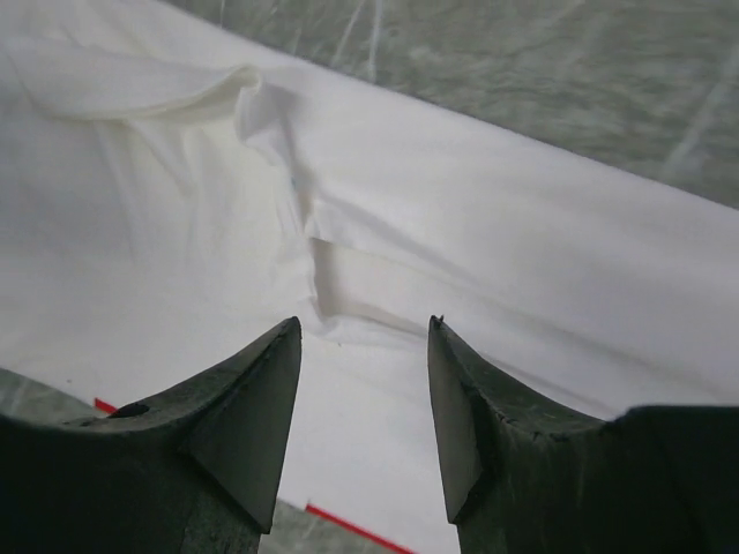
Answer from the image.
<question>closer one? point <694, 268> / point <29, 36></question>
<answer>Point <694, 268> is nearer.</answer>
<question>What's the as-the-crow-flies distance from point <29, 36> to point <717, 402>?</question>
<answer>I get 18.9 inches.</answer>
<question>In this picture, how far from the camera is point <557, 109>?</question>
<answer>It's 10.1 inches away.</answer>
